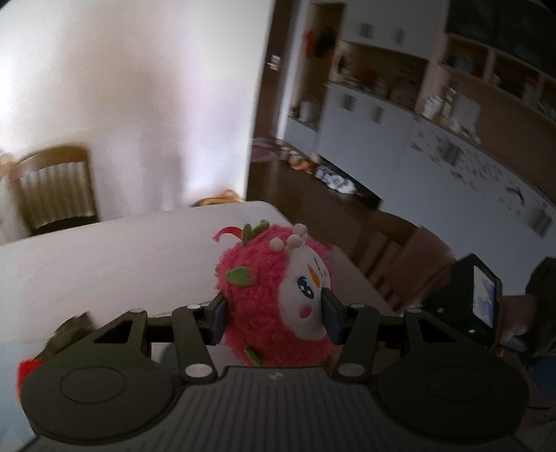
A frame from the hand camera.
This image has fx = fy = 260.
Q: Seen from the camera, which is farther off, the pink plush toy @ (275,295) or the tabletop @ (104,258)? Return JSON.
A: {"estimate": "tabletop"}
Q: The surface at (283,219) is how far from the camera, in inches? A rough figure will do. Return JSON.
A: {"estimate_in": 26}
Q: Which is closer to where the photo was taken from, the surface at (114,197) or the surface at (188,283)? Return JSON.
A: {"estimate": "surface at (188,283)"}
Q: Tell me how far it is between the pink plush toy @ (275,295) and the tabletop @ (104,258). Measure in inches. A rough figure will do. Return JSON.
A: {"estimate_in": 19}
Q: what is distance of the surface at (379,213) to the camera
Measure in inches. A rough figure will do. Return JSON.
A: {"estimate_in": 30}
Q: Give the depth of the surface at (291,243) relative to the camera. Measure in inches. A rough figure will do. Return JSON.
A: {"estimate_in": 5}
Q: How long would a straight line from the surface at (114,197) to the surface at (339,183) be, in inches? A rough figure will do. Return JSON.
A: {"estimate_in": 75}
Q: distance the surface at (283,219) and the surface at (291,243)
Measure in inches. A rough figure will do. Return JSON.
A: {"estimate_in": 21}
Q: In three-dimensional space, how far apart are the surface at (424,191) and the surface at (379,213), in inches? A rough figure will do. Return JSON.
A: {"estimate_in": 48}
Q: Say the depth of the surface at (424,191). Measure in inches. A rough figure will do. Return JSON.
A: {"estimate_in": 65}
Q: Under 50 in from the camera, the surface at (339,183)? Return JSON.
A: {"estimate": false}
